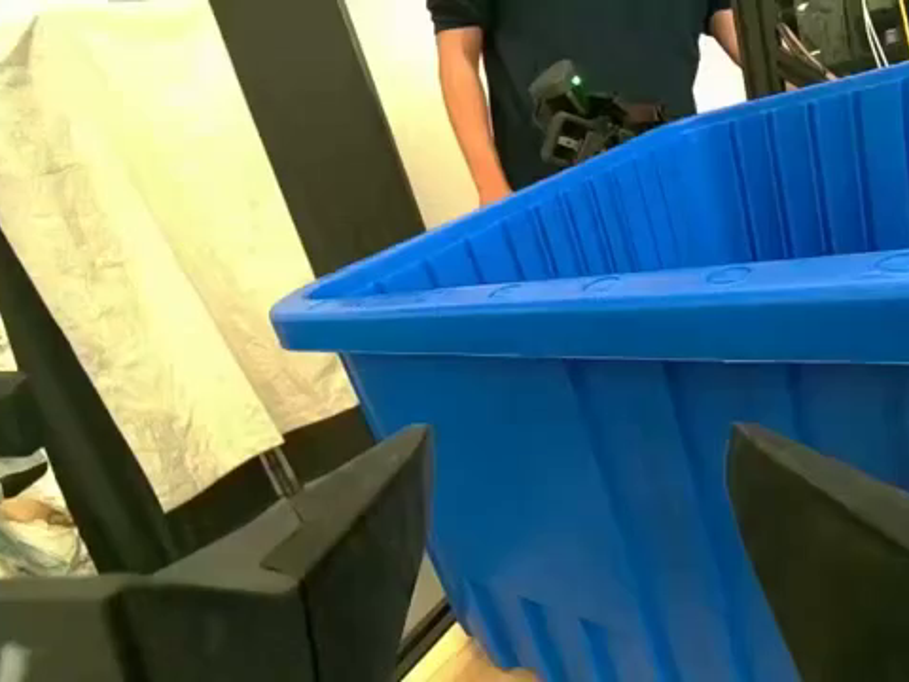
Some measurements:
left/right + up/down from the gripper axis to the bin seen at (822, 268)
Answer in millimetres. 51 mm right / 25 mm up
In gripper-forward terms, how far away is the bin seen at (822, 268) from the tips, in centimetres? about 3 cm
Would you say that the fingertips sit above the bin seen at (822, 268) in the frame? no
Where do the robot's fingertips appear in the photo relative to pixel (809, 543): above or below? above
